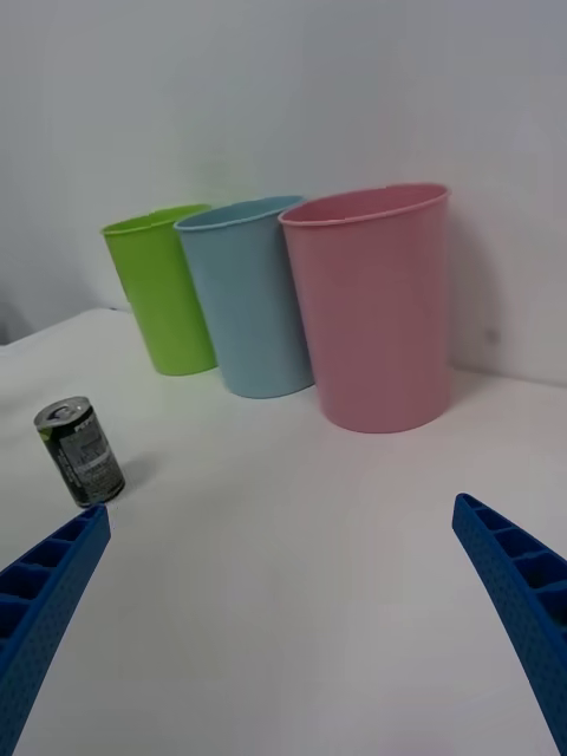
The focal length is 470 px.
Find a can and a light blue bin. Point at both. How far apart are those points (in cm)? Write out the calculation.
Can: pixel (73, 434), depth ≈ 42.8 cm
Light blue bin: pixel (241, 272), depth ≈ 51.7 cm
Difference across the image ≈ 22.6 cm
Depth difference = 51.7 - 42.8 = 8.9 cm
Straight-line distance = sqrt(difference across the image^2 + depth difference^2) = sqrt(22.6^2 + 8.9^2) = 24.3 cm
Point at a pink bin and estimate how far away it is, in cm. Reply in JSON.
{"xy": [372, 287], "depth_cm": 41.5}
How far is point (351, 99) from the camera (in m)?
0.505
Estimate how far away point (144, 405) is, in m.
0.647
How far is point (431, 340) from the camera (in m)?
0.454
